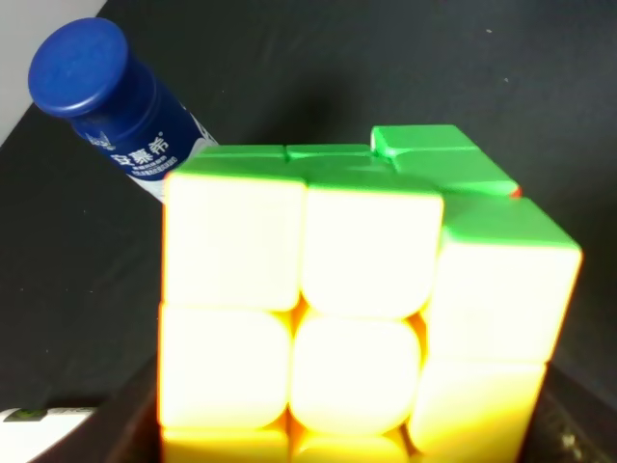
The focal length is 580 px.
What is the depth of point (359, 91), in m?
0.428
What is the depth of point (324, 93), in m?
0.435
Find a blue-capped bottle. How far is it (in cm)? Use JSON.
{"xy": [87, 79], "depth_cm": 24.5}
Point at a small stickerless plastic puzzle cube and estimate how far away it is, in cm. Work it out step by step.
Location: (364, 303)
Edges: (163, 294), (570, 294)
Apparent size = 570 - 163 = 407 px
True size ≈ 5.7 cm
Depth = focal length × true size / apparent size = 580 × 5.7 / 407 = 8.1 cm
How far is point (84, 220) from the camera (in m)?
0.455
